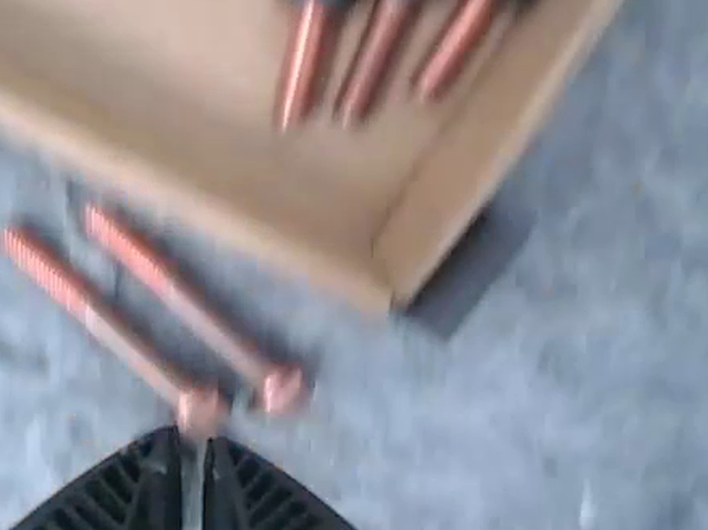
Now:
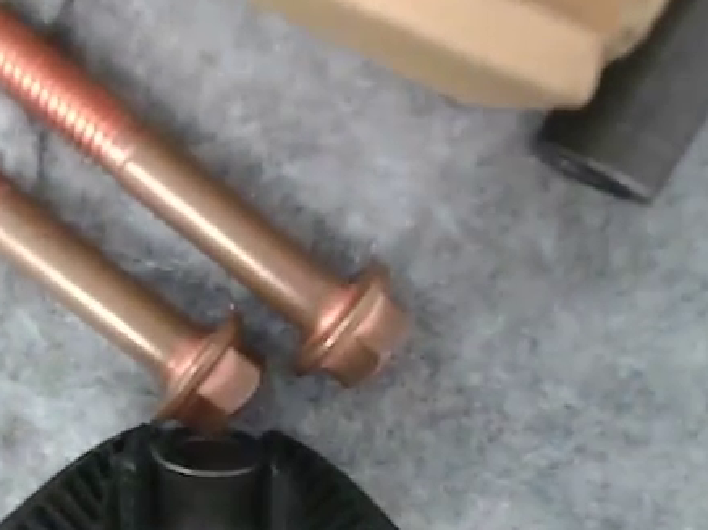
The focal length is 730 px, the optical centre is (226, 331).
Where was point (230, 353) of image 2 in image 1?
[214, 392]
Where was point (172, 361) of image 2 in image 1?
[180, 397]
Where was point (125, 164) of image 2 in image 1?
[166, 286]
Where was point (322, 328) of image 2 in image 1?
[267, 385]
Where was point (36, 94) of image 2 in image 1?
[121, 243]
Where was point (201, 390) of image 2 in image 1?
[195, 415]
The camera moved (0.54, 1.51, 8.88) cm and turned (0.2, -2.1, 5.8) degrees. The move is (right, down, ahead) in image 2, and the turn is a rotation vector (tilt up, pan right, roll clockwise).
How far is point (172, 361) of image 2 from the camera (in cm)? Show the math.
In image 1: (180, 397)
Lens distortion: small
Corrected for the turn = (180, 397) rotated by (-0.2, 2.1, -5.8) degrees = (214, 402)
Disparity in x = 214 - 172 = 42 px
Pixels from centre = 214 - 226 = -12 px
Depth = (focal length · move right - pixels from centre · move ahead) / disparity = (730 · 0.54 - (-12) · 8.88) / 42 = (394.2 - (-106.56)) / 42 = 500.76 / 42 = 11.9 cm
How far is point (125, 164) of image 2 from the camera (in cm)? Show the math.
In image 1: (166, 286)
Lens distortion: small
Corrected for the turn = (166, 286) rotated by (-0.2, 2.1, -5.8) degrees = (189, 294)
Disparity in y = 294 - 164 = 130 px
Pixels from centre = 294 - 331 = -37 px
Depth = (focal length · move down - pixels from centre · move ahead) / disparity = (730 · 1.51 - (-37) · 8.88) / 130 = (1102.3 - (-328.56)) / 130 = 1430.86 / 130 = 11.0 cm
